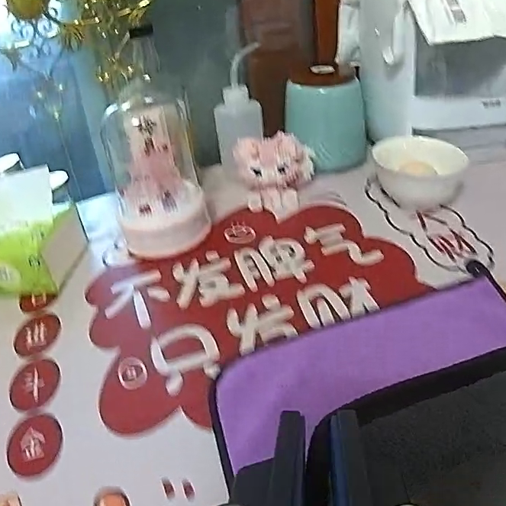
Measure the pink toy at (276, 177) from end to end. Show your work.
Real span ≈ 9.6 cm
Opposite edges: (269, 137), (283, 214)
Apparent span = √((283 − 269)² + (214 − 137)²) = 78 px
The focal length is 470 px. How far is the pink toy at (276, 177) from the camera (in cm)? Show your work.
Depth = focal length × real span / apparent span = 470 × 9.6 / 78 = 57.8 cm
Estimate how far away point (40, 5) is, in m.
0.46
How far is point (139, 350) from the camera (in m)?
0.40
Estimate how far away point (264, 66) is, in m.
0.63
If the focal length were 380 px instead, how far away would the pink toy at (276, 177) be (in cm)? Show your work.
Depth = focal length × real span / apparent span = 380 × 9.6 / 78 = 46.8 cm
